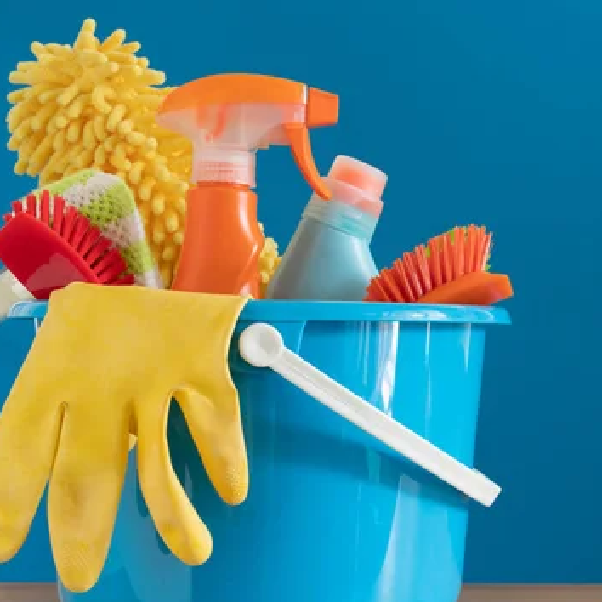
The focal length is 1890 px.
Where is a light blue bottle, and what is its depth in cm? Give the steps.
Location: (334, 238)
Opposite edges: (305, 298), (369, 165)
Span in pixels = sqrt((369 - 305)**2 + (298 - 165)**2) = 148 px
Real span ~ 8.8 cm
Distance = focal length * real span / span in pixels = 1890 * 8.8 / 148 = 112.4 cm
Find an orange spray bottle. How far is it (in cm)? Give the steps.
Location: (232, 169)
Opposite edges: (204, 291), (261, 75)
Span in pixels = sqrt((261 - 204)**2 + (291 - 75)**2) = 223 px
Real span ~ 13.1 cm
Distance = focal length * real span / span in pixels = 1890 * 13.1 / 223 = 111.0 cm
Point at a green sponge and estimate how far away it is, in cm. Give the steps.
Location: (111, 218)
Opposite edges: (75, 174), (160, 286)
Span in pixels = sqrt((160 - 75)**2 + (286 - 174)**2) = 141 px
Real span ~ 8.2 cm
Distance = focal length * real span / span in pixels = 1890 * 8.2 / 141 = 109.9 cm
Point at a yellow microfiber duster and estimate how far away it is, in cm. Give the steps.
Location: (106, 131)
Opposite edges: (31, 46), (262, 281)
Span in pixels = sqrt((262 - 31)**2 + (281 - 46)**2) = 330 px
Real span ~ 20.1 cm
Distance = focal length * real span / span in pixels = 1890 * 20.1 / 330 = 115.1 cm
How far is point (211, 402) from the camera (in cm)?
101.2
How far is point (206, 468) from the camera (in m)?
1.017
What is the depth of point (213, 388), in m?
1.011
